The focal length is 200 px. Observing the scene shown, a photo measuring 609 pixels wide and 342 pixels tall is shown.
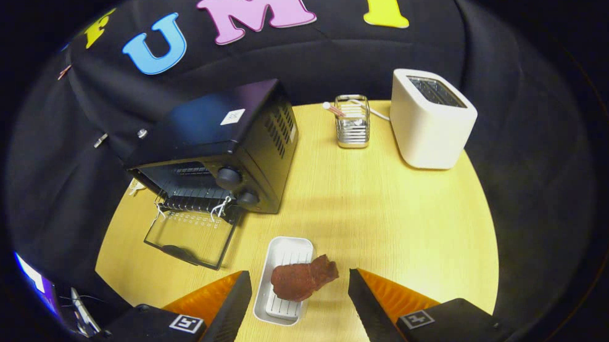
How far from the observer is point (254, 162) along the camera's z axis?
273 millimetres

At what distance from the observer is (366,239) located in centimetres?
29.0

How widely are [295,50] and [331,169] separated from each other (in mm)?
499

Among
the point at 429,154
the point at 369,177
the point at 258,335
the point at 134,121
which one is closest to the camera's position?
the point at 258,335

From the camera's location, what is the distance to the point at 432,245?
9.85 inches

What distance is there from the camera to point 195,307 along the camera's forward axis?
0.072 metres

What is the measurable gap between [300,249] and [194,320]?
0.827ft

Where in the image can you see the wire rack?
[192,193]

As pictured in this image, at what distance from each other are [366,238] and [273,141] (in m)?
0.236

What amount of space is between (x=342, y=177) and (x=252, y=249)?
229mm

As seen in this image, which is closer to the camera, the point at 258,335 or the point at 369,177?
the point at 258,335

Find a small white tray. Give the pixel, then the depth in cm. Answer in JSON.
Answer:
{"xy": [283, 307], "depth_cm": 23.9}

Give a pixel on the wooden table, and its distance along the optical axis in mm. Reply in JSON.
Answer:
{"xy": [390, 227], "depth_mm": 292}

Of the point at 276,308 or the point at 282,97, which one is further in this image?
the point at 282,97

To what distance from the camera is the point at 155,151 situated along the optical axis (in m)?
0.291

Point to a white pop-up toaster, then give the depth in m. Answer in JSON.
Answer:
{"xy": [430, 127], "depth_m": 0.269}

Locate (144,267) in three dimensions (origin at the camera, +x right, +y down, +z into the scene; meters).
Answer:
(-0.420, 0.272, 0.343)

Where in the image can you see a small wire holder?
[353,122]

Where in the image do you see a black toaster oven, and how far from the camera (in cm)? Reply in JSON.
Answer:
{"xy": [224, 142], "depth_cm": 24.3}

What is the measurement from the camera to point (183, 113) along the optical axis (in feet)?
1.207

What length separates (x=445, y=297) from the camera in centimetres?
18.4

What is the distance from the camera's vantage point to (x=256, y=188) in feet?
0.952

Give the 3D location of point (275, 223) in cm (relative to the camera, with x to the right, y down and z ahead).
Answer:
(-5.2, 10.9, 35.0)
